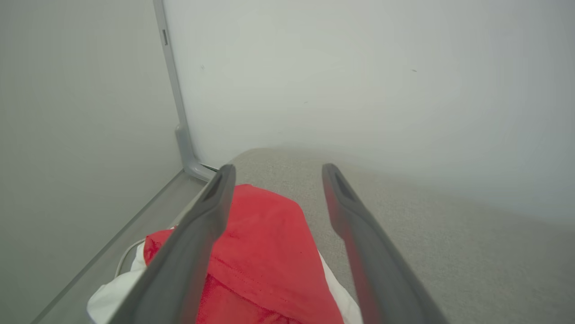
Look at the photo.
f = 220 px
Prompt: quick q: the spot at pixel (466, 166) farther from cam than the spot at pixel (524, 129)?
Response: yes

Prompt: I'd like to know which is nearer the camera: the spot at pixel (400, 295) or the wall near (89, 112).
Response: the spot at pixel (400, 295)

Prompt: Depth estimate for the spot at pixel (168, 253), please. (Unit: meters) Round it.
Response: 0.06 meters

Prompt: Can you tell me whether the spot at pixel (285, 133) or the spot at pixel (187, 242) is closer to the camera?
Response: the spot at pixel (187, 242)

